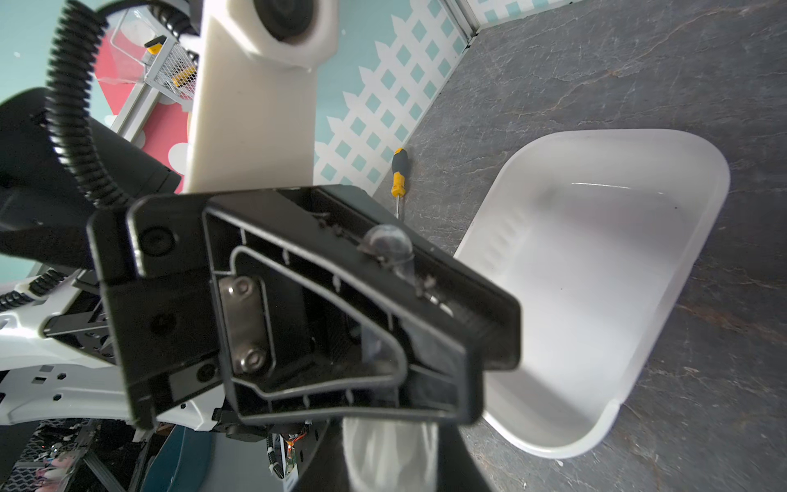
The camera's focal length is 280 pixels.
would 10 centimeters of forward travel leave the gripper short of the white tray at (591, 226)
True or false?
True
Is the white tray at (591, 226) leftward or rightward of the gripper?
Right
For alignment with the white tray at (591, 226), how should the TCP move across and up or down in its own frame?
Right by 20.1 centimeters, then down by 2.4 centimeters
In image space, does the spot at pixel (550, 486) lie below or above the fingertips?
Below
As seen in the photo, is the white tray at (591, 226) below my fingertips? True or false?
False
